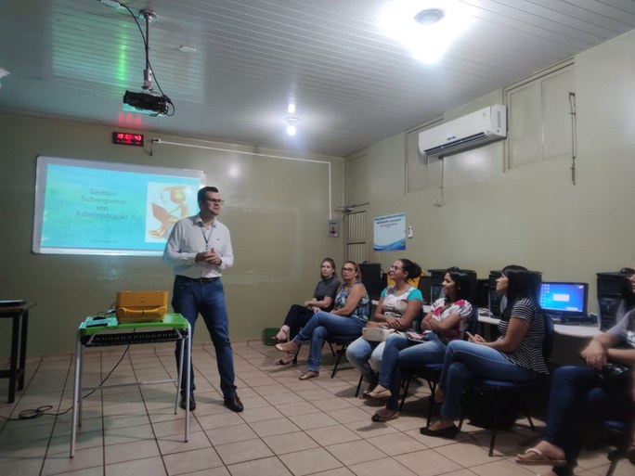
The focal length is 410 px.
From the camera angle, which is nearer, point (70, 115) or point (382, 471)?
point (382, 471)

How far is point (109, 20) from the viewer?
9.14 ft

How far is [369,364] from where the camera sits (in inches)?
126

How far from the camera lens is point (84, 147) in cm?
478

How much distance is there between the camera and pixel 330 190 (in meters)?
6.12

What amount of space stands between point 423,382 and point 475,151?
2.23 m

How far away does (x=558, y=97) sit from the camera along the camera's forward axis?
323cm

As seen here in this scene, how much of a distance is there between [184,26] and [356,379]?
3.20 meters

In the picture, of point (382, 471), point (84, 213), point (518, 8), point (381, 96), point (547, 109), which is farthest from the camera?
point (84, 213)

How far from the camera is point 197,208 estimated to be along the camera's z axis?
206 inches

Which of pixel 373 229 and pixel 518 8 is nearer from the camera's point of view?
pixel 518 8

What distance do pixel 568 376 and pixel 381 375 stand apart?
3.73 feet

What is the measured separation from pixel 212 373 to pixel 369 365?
5.31 feet

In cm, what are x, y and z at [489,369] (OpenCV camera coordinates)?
(98, 75, 232)

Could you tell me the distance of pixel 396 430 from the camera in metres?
2.62

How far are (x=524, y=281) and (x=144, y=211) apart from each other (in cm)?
428

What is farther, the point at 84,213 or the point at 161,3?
the point at 84,213

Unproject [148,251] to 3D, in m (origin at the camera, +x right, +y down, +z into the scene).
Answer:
(-2.07, 0.17, 5.00)

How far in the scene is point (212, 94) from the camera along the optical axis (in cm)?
395

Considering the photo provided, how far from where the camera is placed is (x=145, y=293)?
7.62 ft

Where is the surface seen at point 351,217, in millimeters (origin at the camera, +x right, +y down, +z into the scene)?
(497, -300, 6004)

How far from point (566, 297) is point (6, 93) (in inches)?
205

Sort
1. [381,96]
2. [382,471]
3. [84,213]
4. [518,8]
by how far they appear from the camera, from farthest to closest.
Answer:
1. [84,213]
2. [381,96]
3. [518,8]
4. [382,471]
